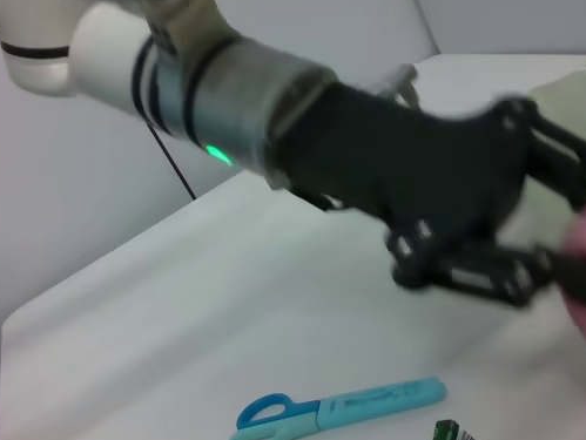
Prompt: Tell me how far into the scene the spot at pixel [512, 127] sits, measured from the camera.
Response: ~0.291 meters

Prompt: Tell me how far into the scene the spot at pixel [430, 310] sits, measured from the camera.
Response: ~0.416 meters

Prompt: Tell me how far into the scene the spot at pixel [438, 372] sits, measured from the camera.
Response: ~0.366 meters

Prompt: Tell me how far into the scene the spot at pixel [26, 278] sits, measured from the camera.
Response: ~0.806 meters

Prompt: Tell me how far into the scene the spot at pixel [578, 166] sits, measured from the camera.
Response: ~0.294 meters

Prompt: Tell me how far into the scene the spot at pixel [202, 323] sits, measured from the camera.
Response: ~0.542 meters

